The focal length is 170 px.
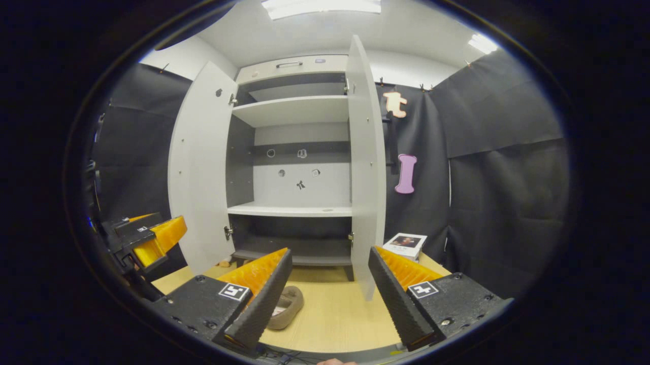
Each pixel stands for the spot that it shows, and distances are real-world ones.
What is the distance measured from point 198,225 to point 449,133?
5.019 feet

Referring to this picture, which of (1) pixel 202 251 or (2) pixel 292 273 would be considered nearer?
(1) pixel 202 251

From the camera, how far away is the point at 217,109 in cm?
43.4

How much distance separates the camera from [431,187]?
3.239 feet

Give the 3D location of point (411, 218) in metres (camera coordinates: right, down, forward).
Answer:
(0.594, 0.258, 1.009)

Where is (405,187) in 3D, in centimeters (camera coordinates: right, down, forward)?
(54.5, 1.2, 101.8)

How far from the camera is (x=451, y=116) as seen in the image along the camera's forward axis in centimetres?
83.4

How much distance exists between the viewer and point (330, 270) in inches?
23.74

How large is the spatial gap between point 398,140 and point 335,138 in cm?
55.1

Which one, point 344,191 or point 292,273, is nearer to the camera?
point 292,273

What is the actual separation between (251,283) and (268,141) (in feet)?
2.703

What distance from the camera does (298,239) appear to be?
725 millimetres

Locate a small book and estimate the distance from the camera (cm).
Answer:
(405, 243), 65.3 cm

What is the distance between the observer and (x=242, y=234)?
0.631 metres

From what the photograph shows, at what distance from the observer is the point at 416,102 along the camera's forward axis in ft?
3.379

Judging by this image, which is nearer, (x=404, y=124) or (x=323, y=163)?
(x=323, y=163)

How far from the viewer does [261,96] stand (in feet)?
2.258

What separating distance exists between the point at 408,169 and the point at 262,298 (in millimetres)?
1143
